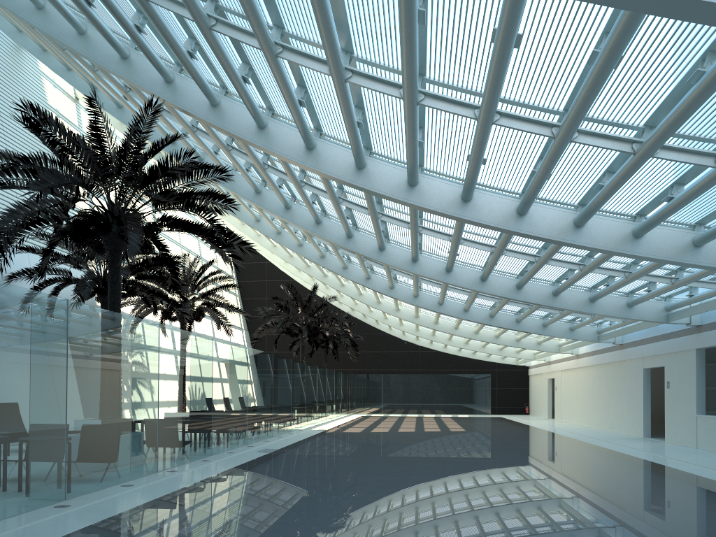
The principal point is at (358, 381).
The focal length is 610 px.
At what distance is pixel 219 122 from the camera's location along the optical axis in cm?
1081

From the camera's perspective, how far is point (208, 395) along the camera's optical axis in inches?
528

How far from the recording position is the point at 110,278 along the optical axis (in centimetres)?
1151

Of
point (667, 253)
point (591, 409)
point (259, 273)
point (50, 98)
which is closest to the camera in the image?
point (667, 253)

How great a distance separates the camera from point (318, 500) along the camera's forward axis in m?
8.30

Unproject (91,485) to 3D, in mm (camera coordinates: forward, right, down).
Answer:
(8638, -3770, 1469)

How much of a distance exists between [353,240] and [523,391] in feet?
87.3

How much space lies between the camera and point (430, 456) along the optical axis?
14.2 m

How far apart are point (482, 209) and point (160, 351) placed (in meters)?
6.14

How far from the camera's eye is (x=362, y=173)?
10535mm

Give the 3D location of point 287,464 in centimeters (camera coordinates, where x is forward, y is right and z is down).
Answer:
(1245, -145, 169)

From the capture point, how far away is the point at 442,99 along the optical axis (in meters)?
7.50

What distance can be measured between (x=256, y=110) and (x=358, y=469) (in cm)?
661

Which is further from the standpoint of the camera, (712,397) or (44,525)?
(712,397)

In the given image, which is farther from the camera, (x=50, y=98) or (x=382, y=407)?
(x=382, y=407)

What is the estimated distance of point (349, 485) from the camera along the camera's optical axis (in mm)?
9680

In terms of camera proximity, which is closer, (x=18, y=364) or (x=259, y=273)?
(x=18, y=364)

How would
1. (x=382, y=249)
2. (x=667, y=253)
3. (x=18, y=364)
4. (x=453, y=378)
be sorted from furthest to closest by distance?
(x=453, y=378) > (x=382, y=249) > (x=667, y=253) > (x=18, y=364)

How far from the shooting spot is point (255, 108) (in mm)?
10016

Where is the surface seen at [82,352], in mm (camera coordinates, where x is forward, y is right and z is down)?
(8377, -3790, -401)

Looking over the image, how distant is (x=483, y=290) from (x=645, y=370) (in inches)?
286

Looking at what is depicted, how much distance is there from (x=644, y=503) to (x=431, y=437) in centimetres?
1215

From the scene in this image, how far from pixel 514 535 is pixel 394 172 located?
6.71 meters
